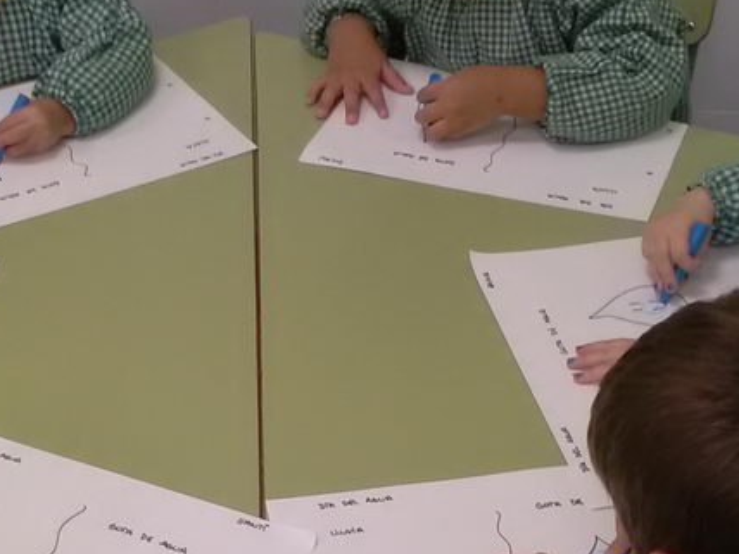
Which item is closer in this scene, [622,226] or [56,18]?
[622,226]

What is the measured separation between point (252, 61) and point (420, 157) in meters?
0.35

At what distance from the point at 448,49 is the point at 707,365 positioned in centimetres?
109

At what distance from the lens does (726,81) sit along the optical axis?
2693 millimetres

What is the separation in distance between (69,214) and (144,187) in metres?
0.11

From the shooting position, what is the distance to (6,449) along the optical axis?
1.17 meters

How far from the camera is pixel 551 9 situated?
183 cm

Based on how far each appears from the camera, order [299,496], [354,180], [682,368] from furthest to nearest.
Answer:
1. [354,180]
2. [299,496]
3. [682,368]

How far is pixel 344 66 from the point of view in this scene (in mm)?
1807

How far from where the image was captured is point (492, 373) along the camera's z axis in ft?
4.26

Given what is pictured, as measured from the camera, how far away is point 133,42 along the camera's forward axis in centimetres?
178

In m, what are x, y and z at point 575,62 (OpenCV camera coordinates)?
(0.25, -0.27, 1.71)

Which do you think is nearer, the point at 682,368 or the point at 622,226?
the point at 682,368

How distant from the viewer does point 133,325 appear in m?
1.34

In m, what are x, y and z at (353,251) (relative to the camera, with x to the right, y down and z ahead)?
(-0.02, -0.03, 1.47)

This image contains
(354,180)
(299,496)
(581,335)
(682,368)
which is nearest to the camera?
(682,368)

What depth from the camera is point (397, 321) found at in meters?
1.36

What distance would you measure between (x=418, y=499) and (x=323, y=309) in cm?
30

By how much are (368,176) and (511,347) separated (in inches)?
14.6

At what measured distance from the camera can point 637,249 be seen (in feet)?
4.92

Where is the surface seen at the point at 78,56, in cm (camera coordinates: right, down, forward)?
(-39, -30, 175)

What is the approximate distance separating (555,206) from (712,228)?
0.18 metres
